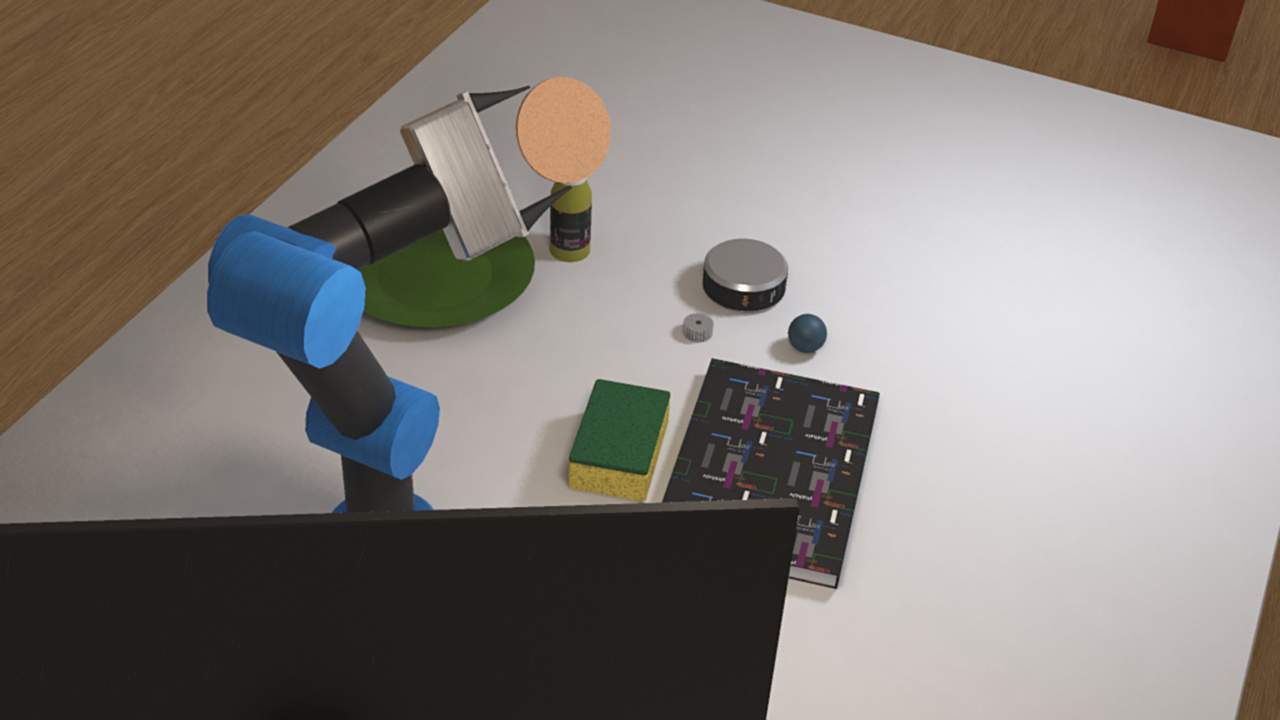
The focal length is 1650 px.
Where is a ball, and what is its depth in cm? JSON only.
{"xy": [807, 333], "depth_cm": 158.9}
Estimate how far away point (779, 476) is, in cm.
146.1
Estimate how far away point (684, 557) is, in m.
0.854
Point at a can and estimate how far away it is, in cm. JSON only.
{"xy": [745, 275], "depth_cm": 164.7}
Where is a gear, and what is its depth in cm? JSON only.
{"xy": [698, 327], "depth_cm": 161.6}
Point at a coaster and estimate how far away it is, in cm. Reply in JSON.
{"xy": [563, 130], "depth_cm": 142.6}
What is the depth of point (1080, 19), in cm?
400.6
